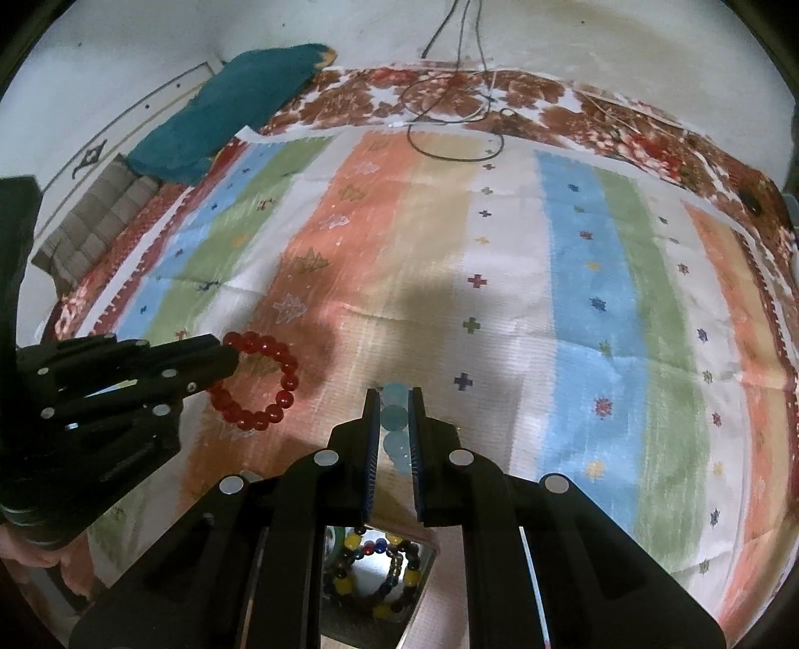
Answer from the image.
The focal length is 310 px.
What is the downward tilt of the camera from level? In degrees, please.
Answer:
Roughly 60 degrees
